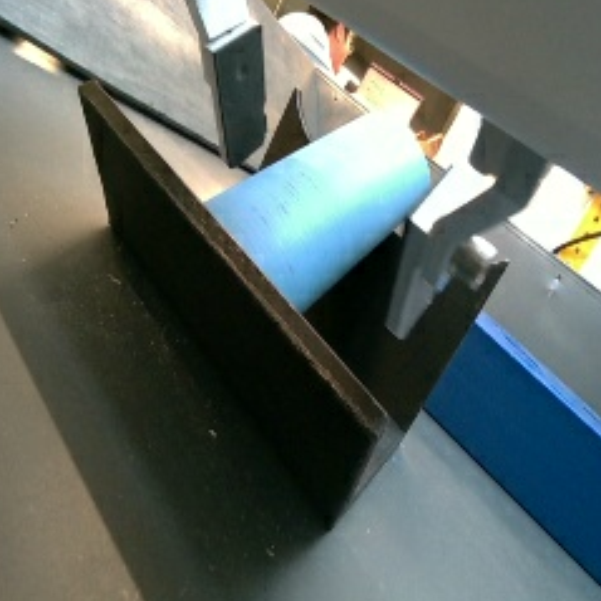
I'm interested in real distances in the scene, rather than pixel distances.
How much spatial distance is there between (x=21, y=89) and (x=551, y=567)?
317 mm

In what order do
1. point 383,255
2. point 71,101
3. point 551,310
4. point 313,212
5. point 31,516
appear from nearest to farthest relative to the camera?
point 31,516, point 313,212, point 383,255, point 71,101, point 551,310

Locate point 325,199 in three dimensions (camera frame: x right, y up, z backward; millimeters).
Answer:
(9, 26, -138)

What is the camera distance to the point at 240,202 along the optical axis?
0.130m

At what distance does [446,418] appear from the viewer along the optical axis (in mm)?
233

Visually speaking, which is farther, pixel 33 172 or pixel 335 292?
pixel 335 292

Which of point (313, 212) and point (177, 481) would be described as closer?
point (177, 481)

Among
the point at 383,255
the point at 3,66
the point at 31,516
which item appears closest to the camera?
the point at 31,516

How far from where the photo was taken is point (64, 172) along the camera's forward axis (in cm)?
16.1

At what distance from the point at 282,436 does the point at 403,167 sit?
98 millimetres

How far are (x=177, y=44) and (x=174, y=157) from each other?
13.0 cm

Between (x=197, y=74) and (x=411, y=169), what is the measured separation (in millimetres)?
304

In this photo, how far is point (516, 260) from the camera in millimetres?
541

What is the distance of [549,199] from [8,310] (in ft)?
7.524

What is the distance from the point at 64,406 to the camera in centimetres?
8.3

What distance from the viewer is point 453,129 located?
2.157m

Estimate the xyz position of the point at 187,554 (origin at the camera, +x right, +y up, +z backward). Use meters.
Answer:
(-0.022, -0.038, -0.077)

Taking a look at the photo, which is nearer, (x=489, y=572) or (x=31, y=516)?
(x=31, y=516)

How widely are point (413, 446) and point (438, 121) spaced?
7.627 ft

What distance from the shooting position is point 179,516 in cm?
8.2

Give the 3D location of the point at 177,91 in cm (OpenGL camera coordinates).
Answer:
(-11.5, 14.7, -36.3)

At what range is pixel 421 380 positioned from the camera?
0.551 feet

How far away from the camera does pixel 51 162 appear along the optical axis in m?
0.161
